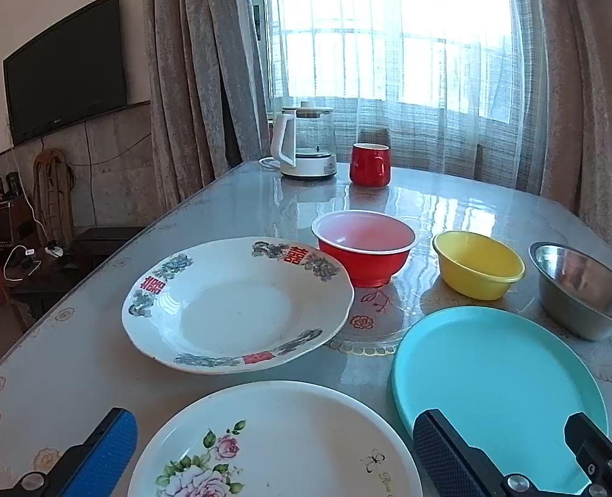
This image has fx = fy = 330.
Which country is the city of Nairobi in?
Kenya
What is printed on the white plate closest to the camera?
It has pink flowers with green leaves, plus a small butterfly near the right side.
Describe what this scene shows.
A shiny table in a room holds several plates and bowls, with a kettle and a mug toward the far end. Behind it is a bright window with sheer and heavier curtains, and a television hangs on the wall to the left. Parts of a gripper show along the bottom edge.
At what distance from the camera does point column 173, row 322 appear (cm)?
Point column 173, row 322 sits about 26.9cm away.
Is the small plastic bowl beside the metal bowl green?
No, it's yellow.
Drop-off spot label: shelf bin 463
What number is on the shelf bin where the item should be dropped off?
The drop-off shelf bin is number 463.
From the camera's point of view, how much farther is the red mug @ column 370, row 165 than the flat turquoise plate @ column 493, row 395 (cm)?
Depth difference is 46.1cm.
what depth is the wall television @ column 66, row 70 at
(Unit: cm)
Roughly 115.7cm from the viewpoint.
